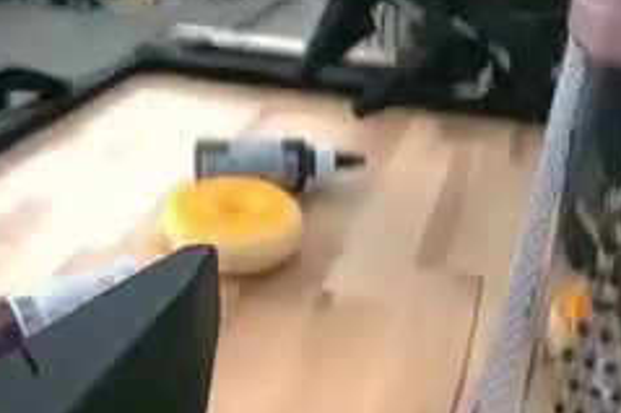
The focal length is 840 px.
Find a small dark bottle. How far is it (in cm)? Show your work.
Position in the image: (294, 162)
Endpoints: (196, 166), (349, 166)
Size in the image = 349 − 196 = 153 px
Physical size ≈ 11.1 cm
Distance = focal length × physical size ÷ size in the image = 840 × 11.1 ÷ 153 = 60.9 cm
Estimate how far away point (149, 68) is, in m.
0.82
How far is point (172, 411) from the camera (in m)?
0.09
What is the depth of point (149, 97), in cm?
75.5
